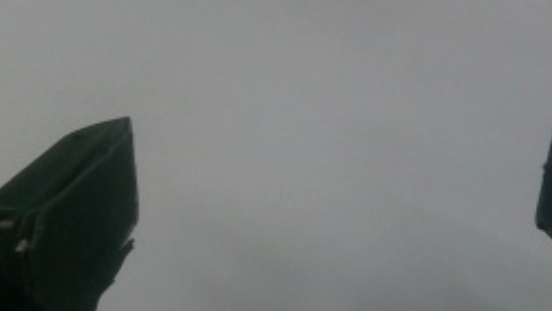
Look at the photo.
1. Which has the lower depth value, the surface at x=5, y=199 or the surface at x=544, y=73?
The surface at x=5, y=199
2. Can you tell how far the surface at x=352, y=201 is from the camera?
19.7 centimetres
3. How far into the scene is the surface at x=513, y=181, counting from the camera?
19.4 centimetres
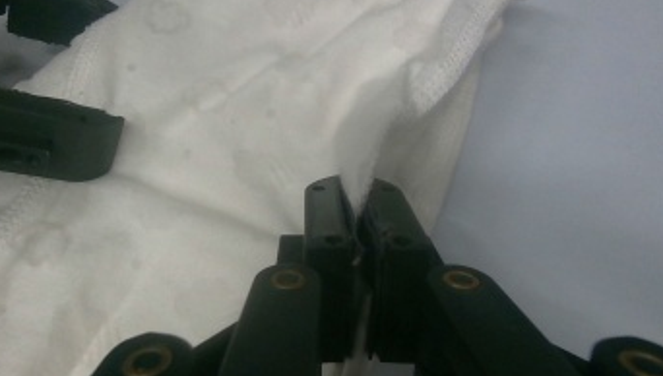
4. Which has the lower depth value, the surface at x=301, y=101 or the surface at x=363, y=159?
The surface at x=363, y=159
5. Can you tell how far the surface at x=656, y=123 is from the camera?
13.7 centimetres
6. How far into the scene is the surface at x=24, y=338, counting from the camera?
11.7 centimetres
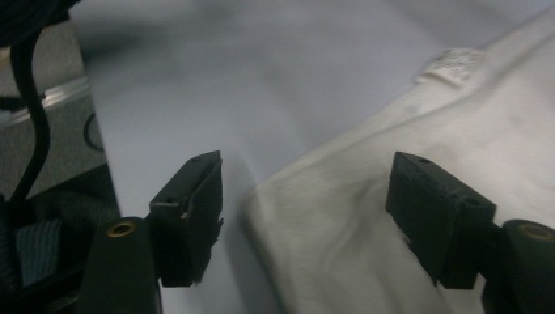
7. Which has the lower depth value, the surface at x=452, y=255 or the surface at x=284, y=207?
The surface at x=452, y=255
8. Can you tell how far the surface at x=433, y=56 is from the camera?
14.3 centimetres
9. How far into the scene is the surface at x=53, y=89, counting from the camera?
111.4 centimetres
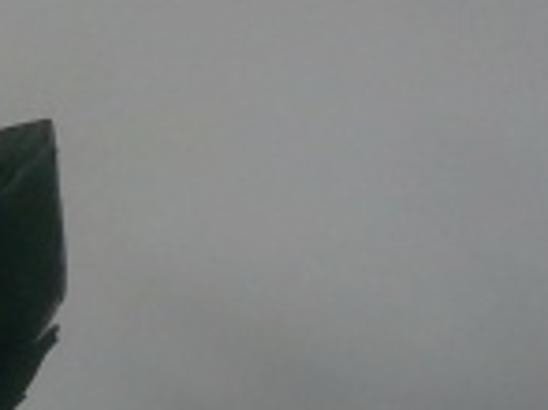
10. Which has the lower depth value, the surface at x=274, y=13 or the surface at x=523, y=385?
The surface at x=523, y=385
11. Can you tell how far the surface at x=397, y=46 is from the camera?
25.2 centimetres
12. How far into the scene is the surface at x=534, y=24, counting from the camera?
25.0 centimetres
